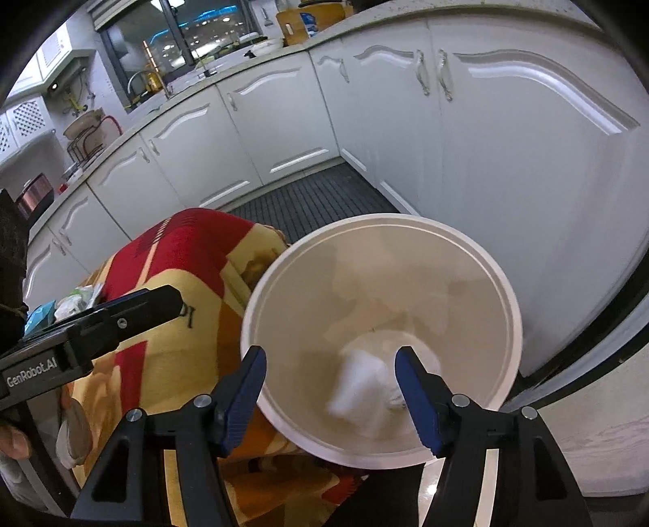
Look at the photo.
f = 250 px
the spot at [130, 371] vs the spot at [215, 108] closest	The spot at [130, 371]
the spot at [190, 174] range from camera	110.1 cm
closer: the spot at [164, 408] or the spot at [148, 220]	The spot at [164, 408]
